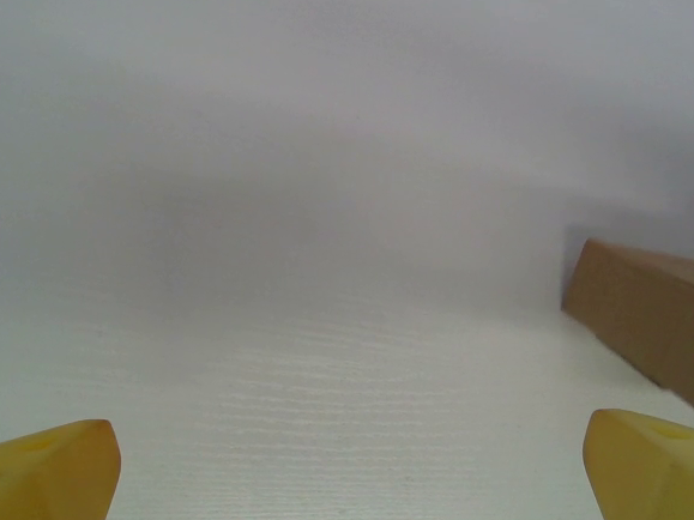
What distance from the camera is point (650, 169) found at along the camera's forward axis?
12.07 inches

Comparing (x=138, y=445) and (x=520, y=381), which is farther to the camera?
(x=520, y=381)

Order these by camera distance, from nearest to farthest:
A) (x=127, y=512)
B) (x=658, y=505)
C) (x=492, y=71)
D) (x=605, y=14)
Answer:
1. (x=658, y=505)
2. (x=127, y=512)
3. (x=492, y=71)
4. (x=605, y=14)

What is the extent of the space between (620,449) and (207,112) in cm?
20.0

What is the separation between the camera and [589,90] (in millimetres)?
301

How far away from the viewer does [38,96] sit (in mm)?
191

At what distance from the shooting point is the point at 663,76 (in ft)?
1.077

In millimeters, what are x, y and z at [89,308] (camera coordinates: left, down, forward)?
(102, 19, 182)

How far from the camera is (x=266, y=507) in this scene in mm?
191

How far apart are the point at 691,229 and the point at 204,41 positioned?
1.034 ft

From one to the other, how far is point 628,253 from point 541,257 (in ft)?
0.153

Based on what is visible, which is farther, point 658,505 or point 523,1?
point 523,1

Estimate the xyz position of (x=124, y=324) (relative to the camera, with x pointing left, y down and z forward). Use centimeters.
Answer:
(9.0, 2.6, 18.5)

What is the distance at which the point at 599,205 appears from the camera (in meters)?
0.286

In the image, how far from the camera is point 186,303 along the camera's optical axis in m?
0.195

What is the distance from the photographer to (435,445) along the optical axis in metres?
0.221

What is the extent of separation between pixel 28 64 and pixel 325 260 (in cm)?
15.1
